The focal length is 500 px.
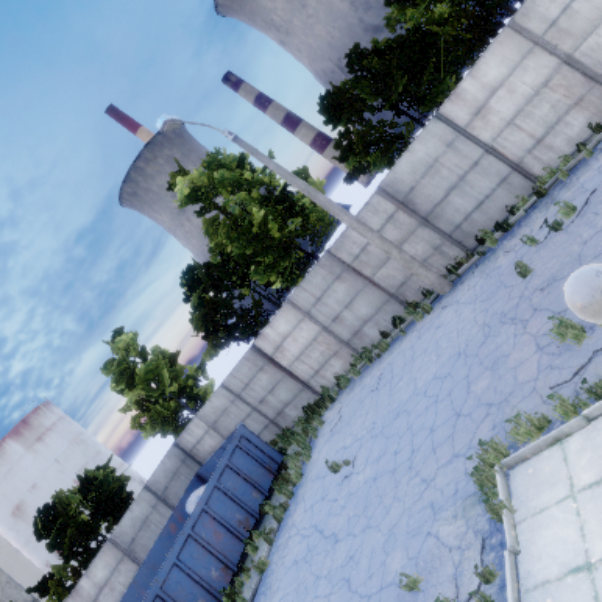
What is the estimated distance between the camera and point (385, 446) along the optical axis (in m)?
13.3

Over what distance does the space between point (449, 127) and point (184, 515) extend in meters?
17.8

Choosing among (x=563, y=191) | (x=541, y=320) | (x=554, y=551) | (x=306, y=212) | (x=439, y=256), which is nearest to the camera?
(x=554, y=551)

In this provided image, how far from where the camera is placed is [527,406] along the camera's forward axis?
9.41 metres

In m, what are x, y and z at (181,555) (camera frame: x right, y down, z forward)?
(-3.76, 7.69, 15.67)

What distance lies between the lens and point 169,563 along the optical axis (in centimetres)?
1526

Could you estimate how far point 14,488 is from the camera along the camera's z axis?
48811 millimetres

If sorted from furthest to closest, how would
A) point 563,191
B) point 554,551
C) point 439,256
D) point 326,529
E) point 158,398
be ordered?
point 158,398, point 439,256, point 563,191, point 326,529, point 554,551

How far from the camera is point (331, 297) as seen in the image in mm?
19556

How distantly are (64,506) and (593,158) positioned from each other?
25.5 meters

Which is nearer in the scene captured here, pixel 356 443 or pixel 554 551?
pixel 554 551

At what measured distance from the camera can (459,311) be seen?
15.0 metres

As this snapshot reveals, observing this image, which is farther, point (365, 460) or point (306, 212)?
point (306, 212)

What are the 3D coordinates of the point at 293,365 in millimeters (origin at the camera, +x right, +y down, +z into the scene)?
(-461, 2624, 21647)

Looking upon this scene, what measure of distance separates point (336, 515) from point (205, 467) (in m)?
10.4

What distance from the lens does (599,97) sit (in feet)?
47.1

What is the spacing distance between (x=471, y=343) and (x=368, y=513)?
4.61 m

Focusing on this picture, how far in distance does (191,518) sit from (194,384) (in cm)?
1253

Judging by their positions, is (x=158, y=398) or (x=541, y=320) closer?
(x=541, y=320)

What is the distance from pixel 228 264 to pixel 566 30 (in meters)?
18.9

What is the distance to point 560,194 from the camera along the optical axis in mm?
14141

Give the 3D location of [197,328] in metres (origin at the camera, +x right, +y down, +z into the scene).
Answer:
(-5.23, 1.26, 24.32)

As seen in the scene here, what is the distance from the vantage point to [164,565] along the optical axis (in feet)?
49.7
